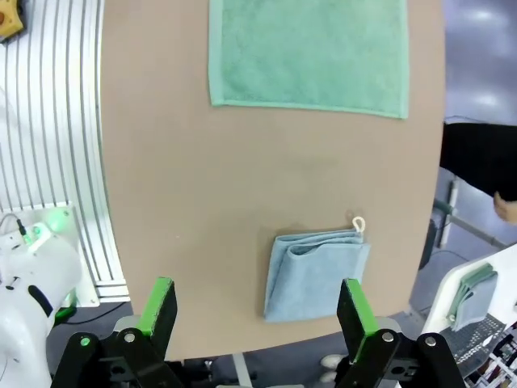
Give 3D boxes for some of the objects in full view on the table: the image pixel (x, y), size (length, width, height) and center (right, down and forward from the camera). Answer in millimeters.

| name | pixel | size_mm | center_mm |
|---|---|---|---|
| folded blue towel | [307, 272] | [179, 169, 36] | [103, 147, 494] |

